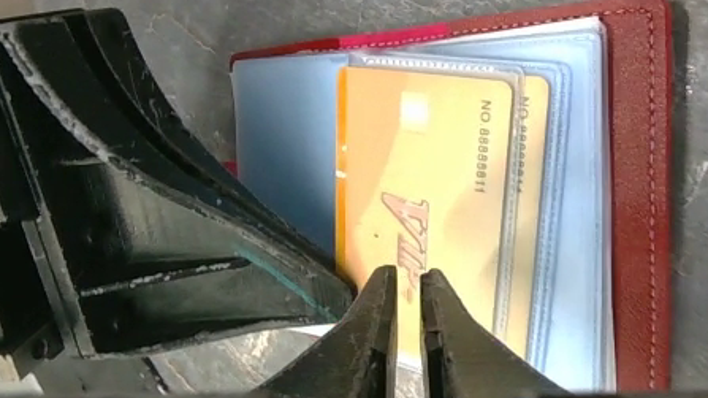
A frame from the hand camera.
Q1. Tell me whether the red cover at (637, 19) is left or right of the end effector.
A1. right

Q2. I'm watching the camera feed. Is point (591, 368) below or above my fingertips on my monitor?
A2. below

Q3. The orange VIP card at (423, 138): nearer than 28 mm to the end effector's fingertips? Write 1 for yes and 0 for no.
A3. 0

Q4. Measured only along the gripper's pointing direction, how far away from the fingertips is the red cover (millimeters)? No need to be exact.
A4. 39

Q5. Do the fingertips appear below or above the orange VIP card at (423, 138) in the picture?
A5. below

